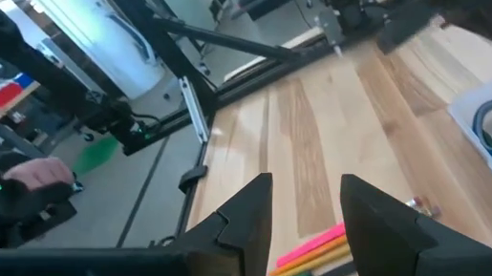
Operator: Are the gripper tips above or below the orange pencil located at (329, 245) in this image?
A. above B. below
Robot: A.
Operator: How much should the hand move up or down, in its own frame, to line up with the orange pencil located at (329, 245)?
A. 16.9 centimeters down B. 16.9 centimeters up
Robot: A.
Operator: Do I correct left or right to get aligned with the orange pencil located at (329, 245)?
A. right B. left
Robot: A.
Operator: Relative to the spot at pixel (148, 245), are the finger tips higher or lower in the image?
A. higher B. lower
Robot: A.
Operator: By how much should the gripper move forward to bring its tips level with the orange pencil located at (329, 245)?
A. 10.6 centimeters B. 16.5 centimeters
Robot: B.
